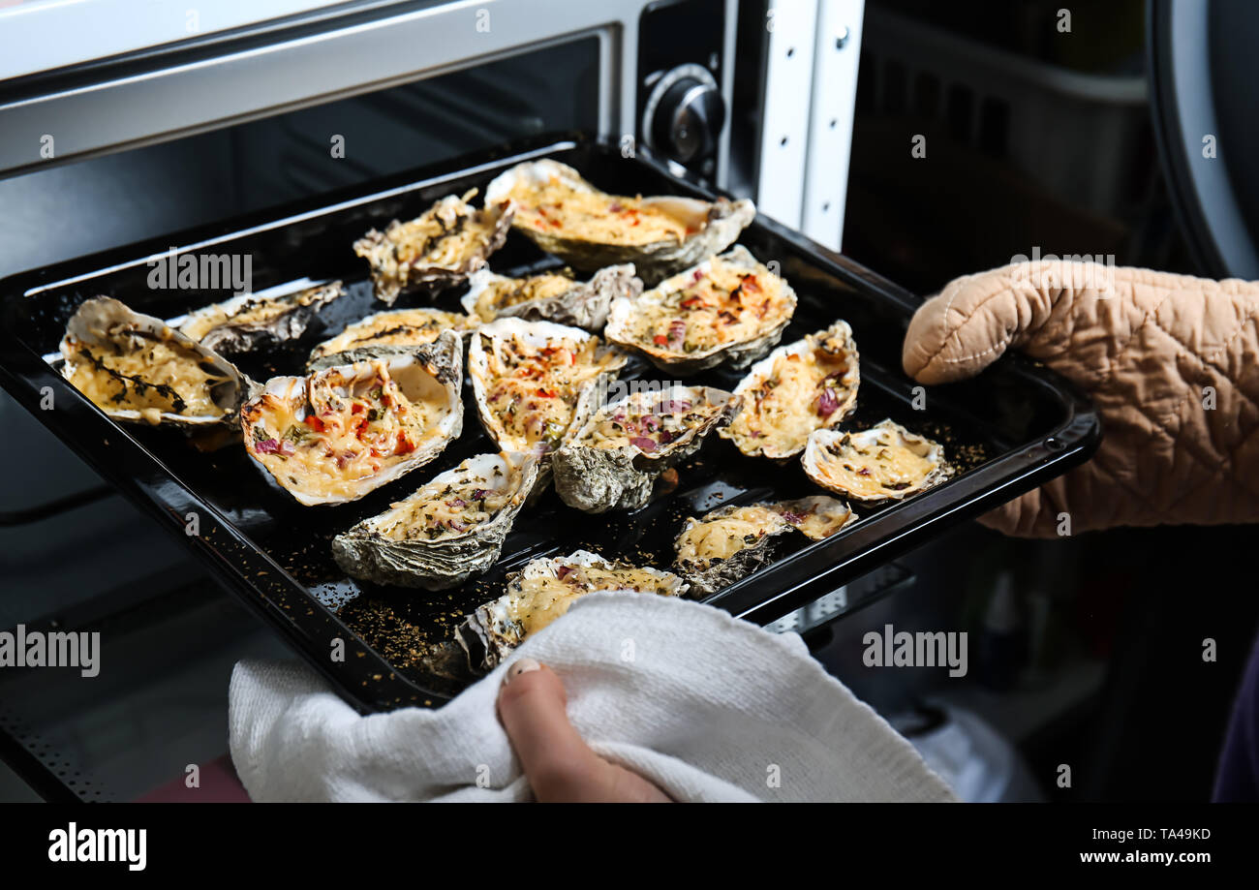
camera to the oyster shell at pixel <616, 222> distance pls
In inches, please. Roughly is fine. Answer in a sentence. The oyster shell at pixel <616, 222> sits 34 inches from the camera.
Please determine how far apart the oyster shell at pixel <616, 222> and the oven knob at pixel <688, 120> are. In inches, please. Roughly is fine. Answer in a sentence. Taking depth into account, the oyster shell at pixel <616, 222> and the oven knob at pixel <688, 120> are 3 inches apart.
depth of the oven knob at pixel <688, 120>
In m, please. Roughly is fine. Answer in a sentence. Relative to the camera, the oven knob at pixel <688, 120> sits at a depth of 0.89 metres.
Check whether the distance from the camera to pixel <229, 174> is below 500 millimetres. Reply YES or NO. NO
